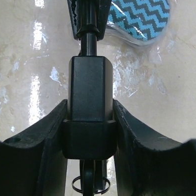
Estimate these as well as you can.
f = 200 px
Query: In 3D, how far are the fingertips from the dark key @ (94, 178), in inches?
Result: I estimate 2.3 in.
